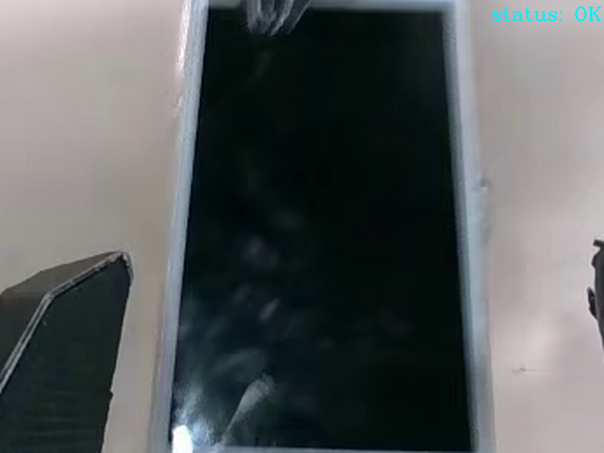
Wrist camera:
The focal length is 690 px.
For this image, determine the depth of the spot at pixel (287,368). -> The distance from the camera to the spot at pixel (287,368) is 107 mm.
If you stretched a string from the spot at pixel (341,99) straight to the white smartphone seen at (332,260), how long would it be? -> As the crow flies, the spot at pixel (341,99) to the white smartphone seen at (332,260) is 29 mm.
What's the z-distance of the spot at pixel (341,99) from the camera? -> The spot at pixel (341,99) is at a depth of 119 mm.
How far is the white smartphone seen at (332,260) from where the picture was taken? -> Relative to the camera, the white smartphone seen at (332,260) sits at a depth of 112 mm.
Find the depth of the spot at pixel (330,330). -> The camera is separated from the spot at pixel (330,330) by 109 mm.
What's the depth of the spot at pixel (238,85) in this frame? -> The spot at pixel (238,85) has a depth from the camera of 118 mm.
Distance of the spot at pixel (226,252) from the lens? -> The depth of the spot at pixel (226,252) is 111 mm.
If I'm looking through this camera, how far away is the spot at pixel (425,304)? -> The spot at pixel (425,304) is at a depth of 111 mm.
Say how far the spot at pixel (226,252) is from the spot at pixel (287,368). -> In the real scene, the spot at pixel (226,252) and the spot at pixel (287,368) are separated by 21 mm, point to point.
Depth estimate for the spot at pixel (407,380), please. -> The estimated depth of the spot at pixel (407,380) from the camera is 107 mm.
